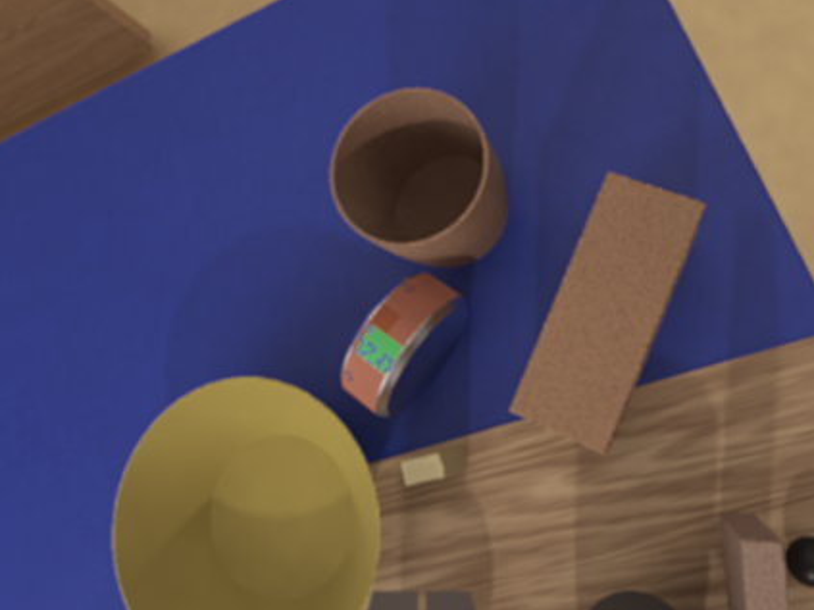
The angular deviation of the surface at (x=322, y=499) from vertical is 90 degrees.
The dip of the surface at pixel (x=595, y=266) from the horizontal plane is 0 degrees.
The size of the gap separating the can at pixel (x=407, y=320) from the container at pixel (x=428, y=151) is 0.7 cm.
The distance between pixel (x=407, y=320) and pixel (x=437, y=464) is 8.2 cm.
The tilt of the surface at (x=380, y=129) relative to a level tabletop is 89 degrees.
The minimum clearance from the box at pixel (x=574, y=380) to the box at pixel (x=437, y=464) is 4.9 cm.
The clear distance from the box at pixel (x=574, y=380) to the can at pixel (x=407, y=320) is 5.4 cm.
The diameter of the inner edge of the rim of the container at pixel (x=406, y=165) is 8.6 cm.
